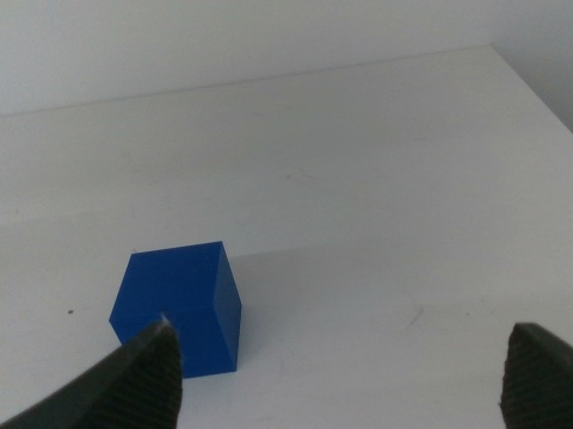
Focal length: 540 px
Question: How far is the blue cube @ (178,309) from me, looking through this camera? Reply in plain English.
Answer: 25 centimeters or so.

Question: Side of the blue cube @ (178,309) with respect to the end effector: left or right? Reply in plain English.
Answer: Looks like left.

